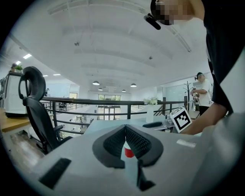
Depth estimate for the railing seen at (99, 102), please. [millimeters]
Depth: 870 mm.

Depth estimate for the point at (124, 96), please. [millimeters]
Depth: 6775 mm.

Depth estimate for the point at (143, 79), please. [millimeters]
Depth: 5494 mm.

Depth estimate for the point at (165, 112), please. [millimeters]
Depth: 3506 mm.

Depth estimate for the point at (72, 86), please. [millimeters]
Depth: 4113 mm.

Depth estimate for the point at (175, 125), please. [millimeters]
Depth: 149 mm.

